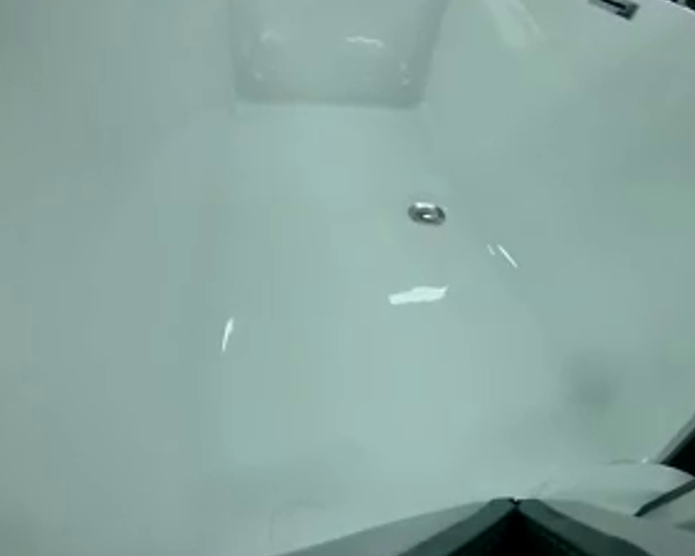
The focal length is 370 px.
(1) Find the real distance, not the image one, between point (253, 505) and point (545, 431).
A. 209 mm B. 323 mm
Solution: B.
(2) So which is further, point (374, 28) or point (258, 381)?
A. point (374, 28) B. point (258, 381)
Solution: A.
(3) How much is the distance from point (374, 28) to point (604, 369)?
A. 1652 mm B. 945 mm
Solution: B.
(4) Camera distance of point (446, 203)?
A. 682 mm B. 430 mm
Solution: A.
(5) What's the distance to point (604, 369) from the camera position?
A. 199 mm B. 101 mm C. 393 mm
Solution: C.
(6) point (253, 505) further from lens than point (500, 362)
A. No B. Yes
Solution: A.
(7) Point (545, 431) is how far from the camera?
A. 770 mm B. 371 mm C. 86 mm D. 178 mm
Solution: B.
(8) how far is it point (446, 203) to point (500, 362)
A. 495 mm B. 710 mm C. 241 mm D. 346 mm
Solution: D.
